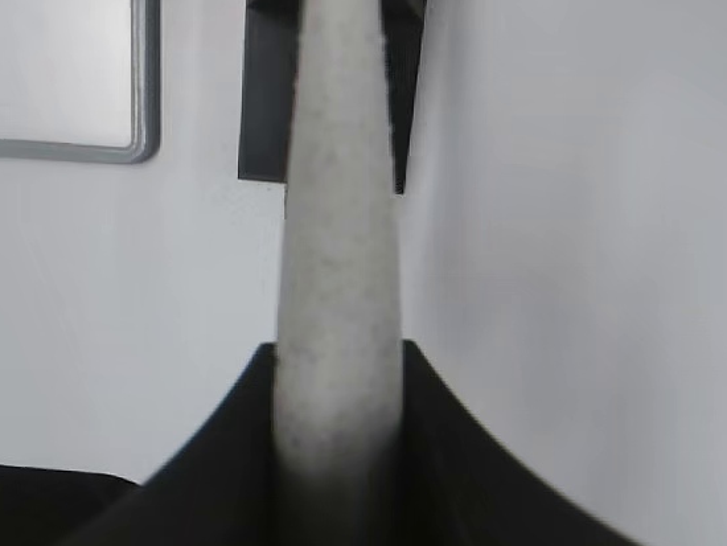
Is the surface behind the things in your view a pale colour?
Yes, the surface is a pale, whitish colour.
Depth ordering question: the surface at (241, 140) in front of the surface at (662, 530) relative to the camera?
Yes
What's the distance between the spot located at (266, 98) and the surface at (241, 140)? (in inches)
0.9 inches
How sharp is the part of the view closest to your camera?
Blurry and out of focus.
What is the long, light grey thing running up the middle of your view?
It looks like a blurry, speckled bar, probably a finger of your own gripper.
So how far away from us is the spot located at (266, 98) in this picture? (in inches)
11.5 inches
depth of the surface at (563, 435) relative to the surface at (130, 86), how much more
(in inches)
2.4 inches
